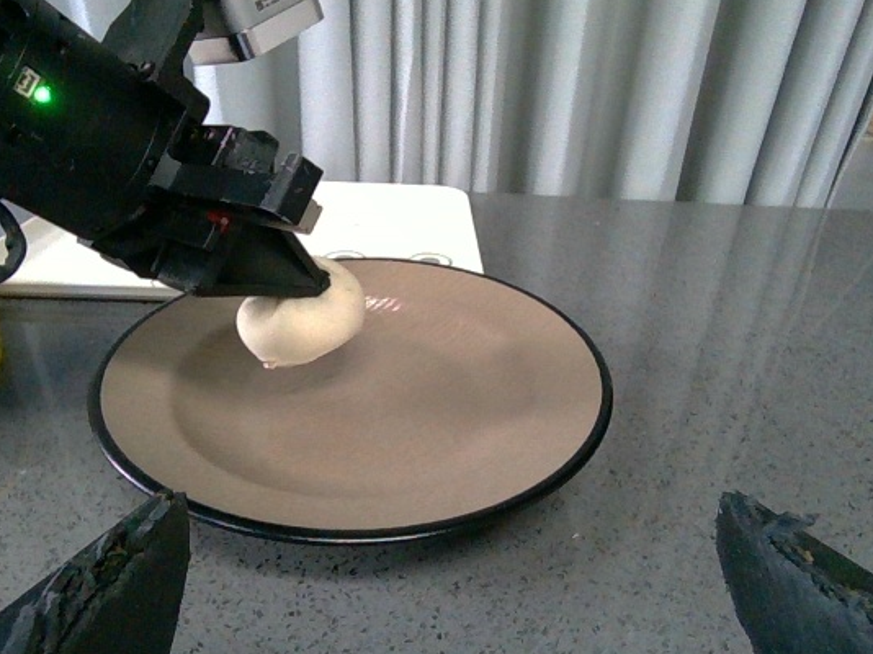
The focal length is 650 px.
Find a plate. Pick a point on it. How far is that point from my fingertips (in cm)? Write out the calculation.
Where the fingertips would meet: at (437, 510), depth ~ 10.0 cm
Plate: at (463, 404), depth ~ 30.9 cm
Forward = object depth - fingertip depth = 30.9 - 10.0 = 20.9 cm
Right of the fingertips ~ 2.9 cm
Down from the fingertips ~ -0.3 cm
Straight-line distance = sqrt(forward**2 + right**2 + down**2) = sqrt(20.9**2 + 2.9**2 + (-0.3)**2) = 21.1 cm
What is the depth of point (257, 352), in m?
0.303
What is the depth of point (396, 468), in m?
0.279
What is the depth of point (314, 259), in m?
0.284
